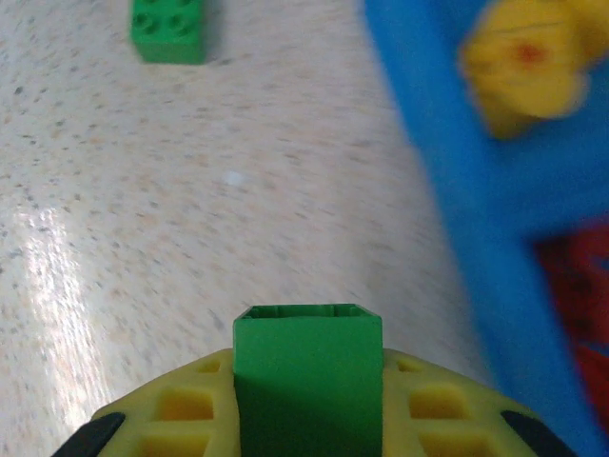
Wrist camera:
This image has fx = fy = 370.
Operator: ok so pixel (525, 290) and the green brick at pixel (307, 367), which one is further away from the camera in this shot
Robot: pixel (525, 290)
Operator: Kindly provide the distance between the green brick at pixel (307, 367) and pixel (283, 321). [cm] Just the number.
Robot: 1.1
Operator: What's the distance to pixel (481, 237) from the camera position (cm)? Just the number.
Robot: 14.2
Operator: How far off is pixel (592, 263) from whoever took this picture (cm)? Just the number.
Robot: 17.8
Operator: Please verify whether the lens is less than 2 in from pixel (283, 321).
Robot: no
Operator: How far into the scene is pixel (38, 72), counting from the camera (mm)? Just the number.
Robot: 189
